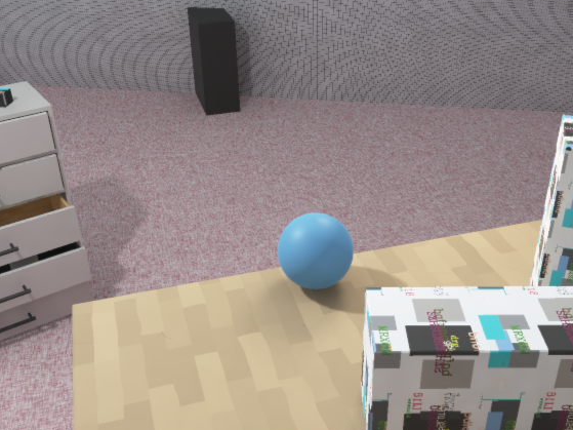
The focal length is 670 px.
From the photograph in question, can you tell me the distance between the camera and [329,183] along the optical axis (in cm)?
266.1

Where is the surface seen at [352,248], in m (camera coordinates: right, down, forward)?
(0.057, 0.029, 0.581)

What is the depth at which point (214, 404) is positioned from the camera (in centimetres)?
48.4

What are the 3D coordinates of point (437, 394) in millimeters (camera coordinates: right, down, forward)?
(92, 109, 409)

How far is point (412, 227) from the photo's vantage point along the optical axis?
7.752 ft

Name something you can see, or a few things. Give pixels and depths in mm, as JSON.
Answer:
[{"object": "box", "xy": [502, 372], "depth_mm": 399}, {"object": "ball", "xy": [315, 250], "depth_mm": 558}]

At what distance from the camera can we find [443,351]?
39.2 cm

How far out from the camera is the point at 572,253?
50.4 centimetres

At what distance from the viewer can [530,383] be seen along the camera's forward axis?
0.403 metres

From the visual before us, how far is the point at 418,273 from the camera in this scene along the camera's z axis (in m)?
0.616

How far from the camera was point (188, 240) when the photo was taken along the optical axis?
2322mm
